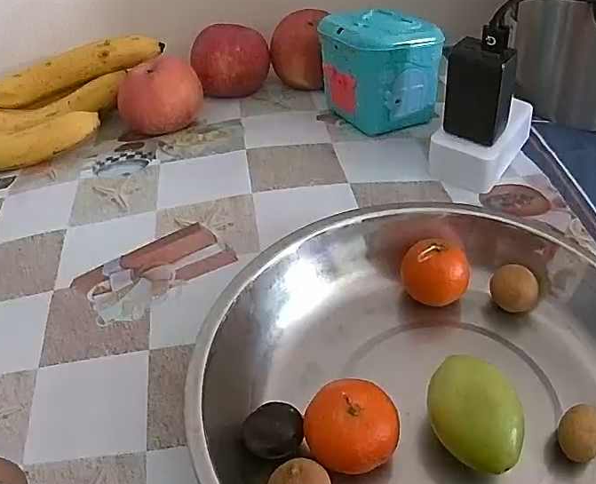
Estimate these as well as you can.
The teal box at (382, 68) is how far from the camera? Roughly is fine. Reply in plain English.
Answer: About 392 mm.
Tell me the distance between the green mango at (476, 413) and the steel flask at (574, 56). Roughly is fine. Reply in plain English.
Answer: It's about 375 mm.
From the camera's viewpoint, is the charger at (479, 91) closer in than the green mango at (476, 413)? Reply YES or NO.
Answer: NO
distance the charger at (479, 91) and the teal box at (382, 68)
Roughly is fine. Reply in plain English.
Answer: It's about 81 mm.
